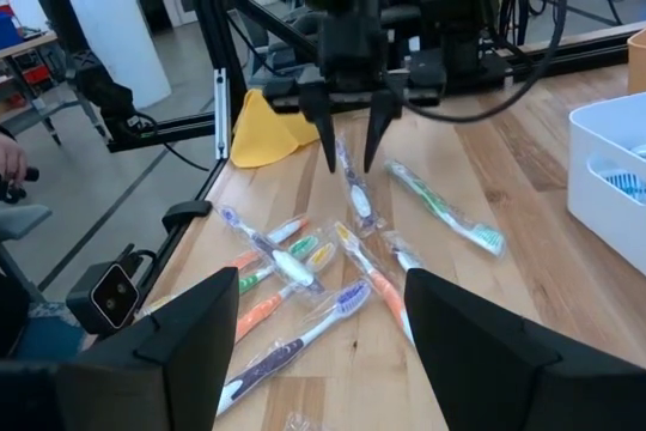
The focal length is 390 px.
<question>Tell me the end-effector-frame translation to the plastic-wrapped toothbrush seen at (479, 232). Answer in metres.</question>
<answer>0.146m right, 0.067m down, 0.196m forward.</answer>
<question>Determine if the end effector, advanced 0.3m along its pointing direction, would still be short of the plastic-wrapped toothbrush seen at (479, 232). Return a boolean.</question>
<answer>False</answer>
